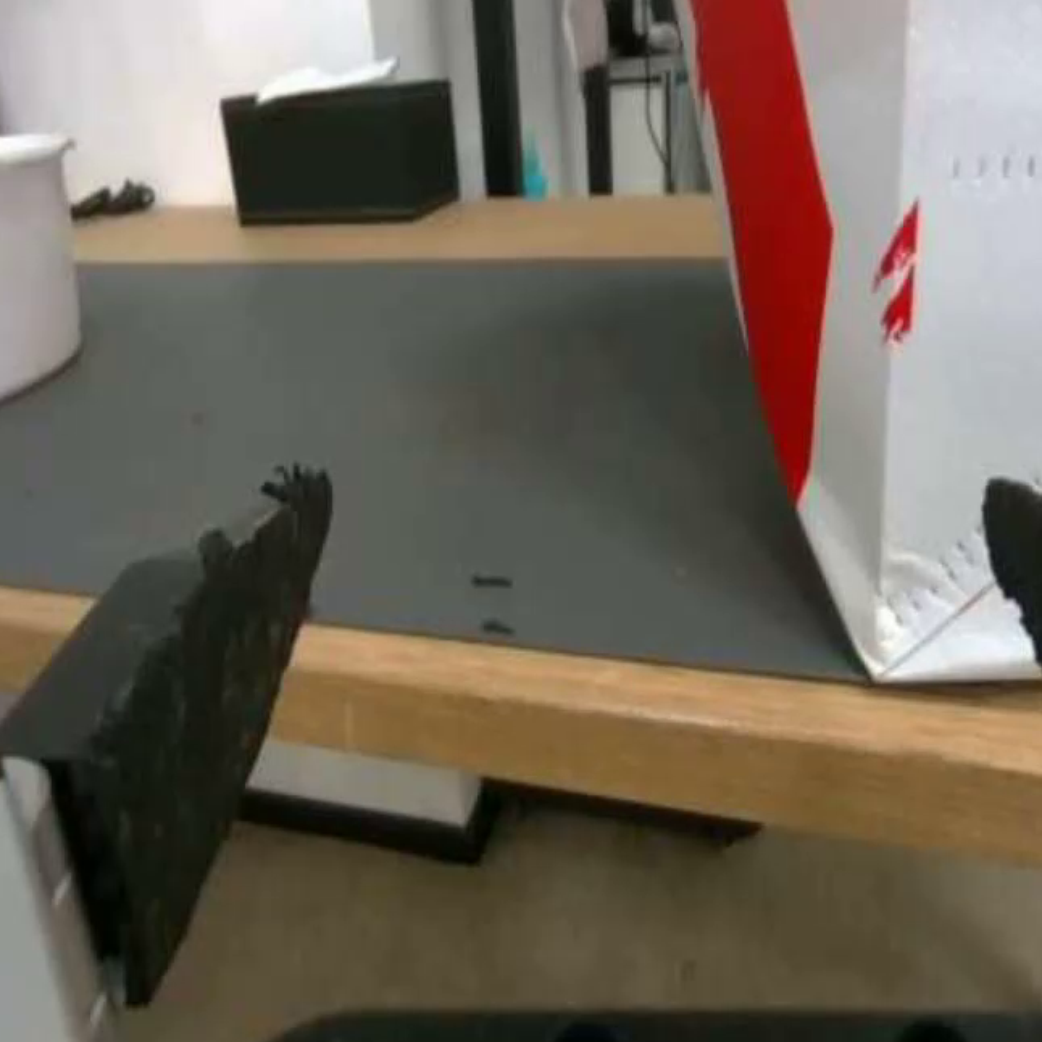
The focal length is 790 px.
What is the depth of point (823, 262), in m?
0.214
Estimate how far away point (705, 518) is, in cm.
30.9
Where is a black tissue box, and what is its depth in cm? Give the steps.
Position in the image: (360, 154)
Opposite edges: (230, 165), (454, 147)
Apparent size = √((454 − 230)² + (165 − 147)²) = 225 px
True size ≈ 22.9 cm
Depth = focal length × true size / apparent size = 790 × 22.9 / 225 = 80.4 cm
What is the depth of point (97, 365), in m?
0.491
